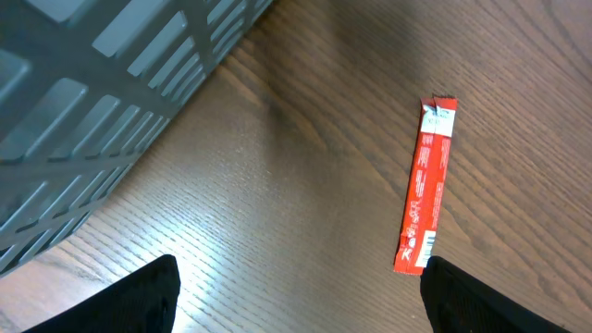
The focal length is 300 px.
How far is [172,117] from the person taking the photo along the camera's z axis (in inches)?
8.96

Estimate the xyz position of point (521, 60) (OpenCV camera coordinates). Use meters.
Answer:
(0.211, -0.101, 0.281)

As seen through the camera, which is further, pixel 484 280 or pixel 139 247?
pixel 484 280

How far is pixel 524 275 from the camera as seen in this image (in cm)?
28.2

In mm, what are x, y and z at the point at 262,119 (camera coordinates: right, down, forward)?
(-30, -39, 248)

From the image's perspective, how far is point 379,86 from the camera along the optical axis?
262mm

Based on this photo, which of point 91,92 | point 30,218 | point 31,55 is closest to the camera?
point 31,55

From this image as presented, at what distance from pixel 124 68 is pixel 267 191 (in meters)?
0.161

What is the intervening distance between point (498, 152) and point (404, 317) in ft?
0.573

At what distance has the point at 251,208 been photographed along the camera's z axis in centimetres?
24.7

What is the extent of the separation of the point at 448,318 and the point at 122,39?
122 mm

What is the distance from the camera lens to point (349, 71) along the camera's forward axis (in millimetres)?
258

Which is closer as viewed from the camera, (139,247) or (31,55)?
(31,55)

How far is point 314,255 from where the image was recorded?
25.5cm

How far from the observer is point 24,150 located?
0.273 ft

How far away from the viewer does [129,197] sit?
0.234 meters

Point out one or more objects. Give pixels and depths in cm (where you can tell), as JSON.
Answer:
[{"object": "grey mesh basket", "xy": [92, 92]}, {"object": "red sachet", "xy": [425, 185], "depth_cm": 25.8}]

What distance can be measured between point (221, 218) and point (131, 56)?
0.541ft
